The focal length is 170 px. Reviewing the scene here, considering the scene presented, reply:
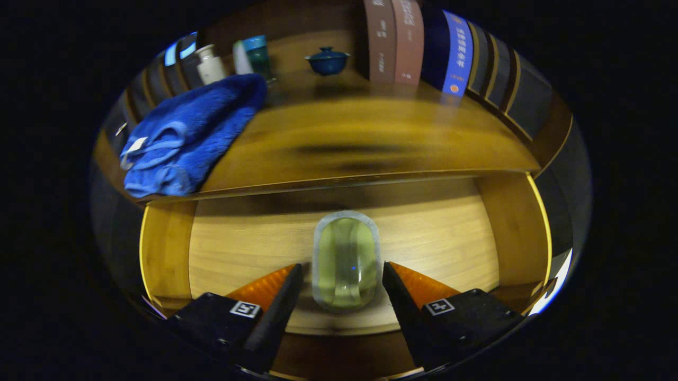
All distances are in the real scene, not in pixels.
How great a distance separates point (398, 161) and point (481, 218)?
0.192 meters

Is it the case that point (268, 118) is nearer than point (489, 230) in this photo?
Yes

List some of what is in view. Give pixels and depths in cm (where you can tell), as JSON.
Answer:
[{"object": "countertop", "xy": [370, 143], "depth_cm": 12.2}, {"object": "folded blue towel", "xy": [185, 137]}, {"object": "blue lidded bowl", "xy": [327, 60]}, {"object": "wooden drawer", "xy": [435, 232], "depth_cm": 18.7}, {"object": "white jar", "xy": [209, 63]}, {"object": "teal cup", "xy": [258, 53]}]

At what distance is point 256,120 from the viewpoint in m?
0.152

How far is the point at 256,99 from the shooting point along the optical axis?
152 millimetres

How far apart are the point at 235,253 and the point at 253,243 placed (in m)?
0.034

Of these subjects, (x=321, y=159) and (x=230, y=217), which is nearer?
(x=321, y=159)

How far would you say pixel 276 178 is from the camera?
11.0cm

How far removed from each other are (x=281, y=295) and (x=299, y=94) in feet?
0.776

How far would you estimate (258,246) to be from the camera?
0.186 m

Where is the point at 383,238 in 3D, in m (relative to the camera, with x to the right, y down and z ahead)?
(0.045, 0.053, 0.186)

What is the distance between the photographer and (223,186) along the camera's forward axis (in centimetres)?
10.9

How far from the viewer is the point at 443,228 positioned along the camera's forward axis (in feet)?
0.619

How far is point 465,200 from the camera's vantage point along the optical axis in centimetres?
20.5

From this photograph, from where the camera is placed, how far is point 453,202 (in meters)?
0.205

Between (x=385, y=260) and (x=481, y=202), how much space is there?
181 mm

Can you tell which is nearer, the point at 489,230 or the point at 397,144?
the point at 397,144

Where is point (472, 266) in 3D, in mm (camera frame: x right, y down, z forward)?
(169, 103, 161)
